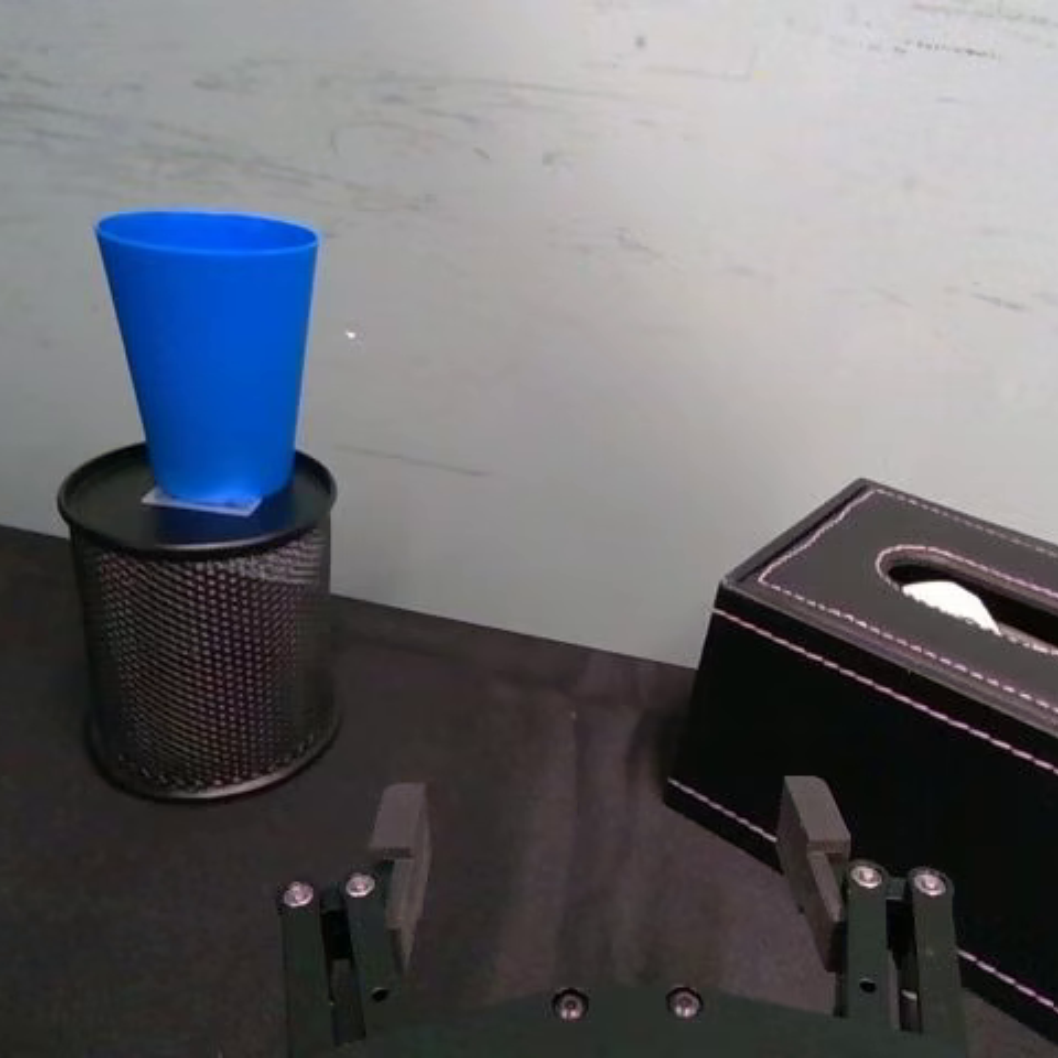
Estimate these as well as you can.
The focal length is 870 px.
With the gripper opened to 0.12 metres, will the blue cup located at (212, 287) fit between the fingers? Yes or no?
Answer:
Yes.
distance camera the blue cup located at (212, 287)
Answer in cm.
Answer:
Estimated at 23.6 centimetres.
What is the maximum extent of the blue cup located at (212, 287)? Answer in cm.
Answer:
Approximately 9.3 centimetres.
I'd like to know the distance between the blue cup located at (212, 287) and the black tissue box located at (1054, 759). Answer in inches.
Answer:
Roughly 10.0 inches in a straight line.
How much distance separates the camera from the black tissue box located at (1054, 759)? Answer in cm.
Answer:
22.0 centimetres or so.
